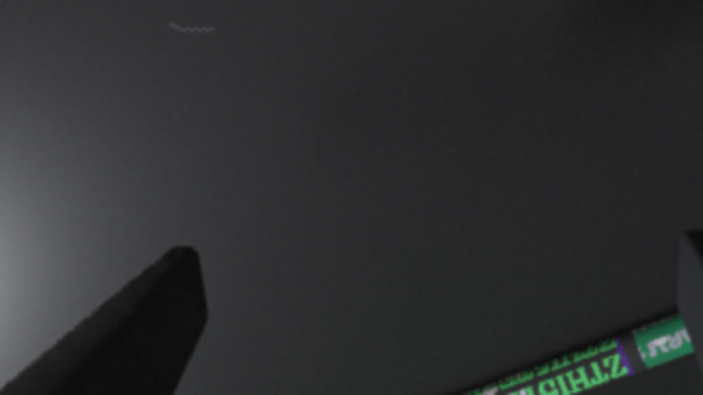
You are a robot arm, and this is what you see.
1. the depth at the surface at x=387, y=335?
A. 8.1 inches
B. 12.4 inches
A.
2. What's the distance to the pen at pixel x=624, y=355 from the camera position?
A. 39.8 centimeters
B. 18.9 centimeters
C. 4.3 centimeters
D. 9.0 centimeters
B.
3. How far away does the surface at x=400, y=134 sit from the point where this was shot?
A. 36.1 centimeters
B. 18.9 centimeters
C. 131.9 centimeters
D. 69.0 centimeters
B.
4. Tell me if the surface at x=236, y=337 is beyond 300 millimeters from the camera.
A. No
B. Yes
A.
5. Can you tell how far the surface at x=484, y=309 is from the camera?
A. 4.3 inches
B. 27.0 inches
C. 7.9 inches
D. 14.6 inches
C.
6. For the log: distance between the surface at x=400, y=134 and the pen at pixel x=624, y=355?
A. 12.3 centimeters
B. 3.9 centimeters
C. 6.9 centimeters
C.
